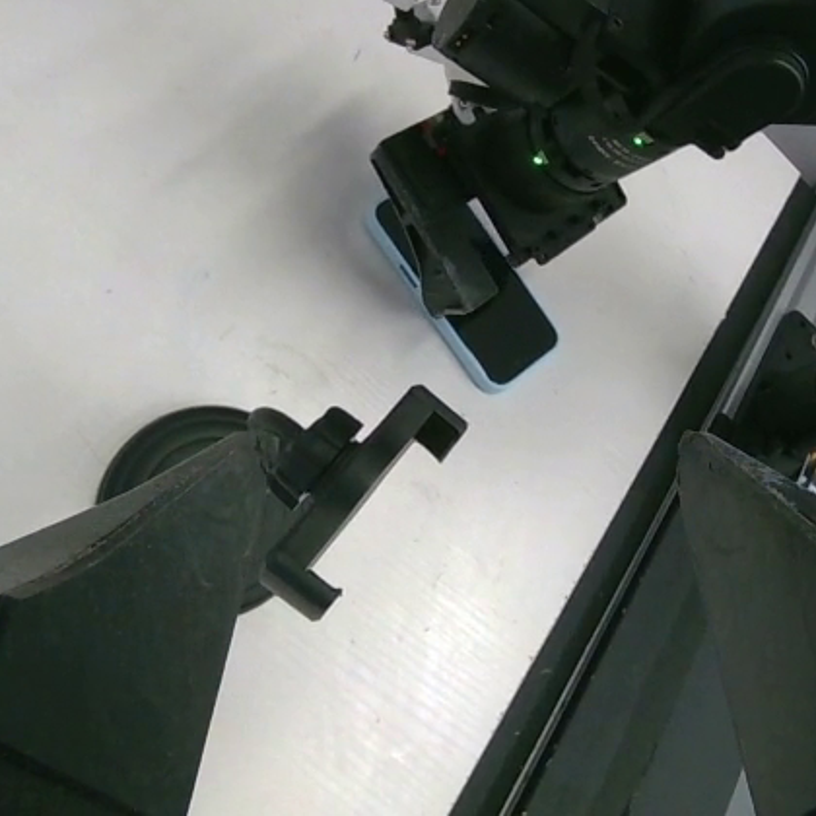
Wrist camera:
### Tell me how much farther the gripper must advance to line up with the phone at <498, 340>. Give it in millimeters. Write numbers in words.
Two hundred forty-nine millimetres

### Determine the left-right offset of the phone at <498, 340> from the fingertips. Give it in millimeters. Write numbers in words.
Right: fourteen millimetres

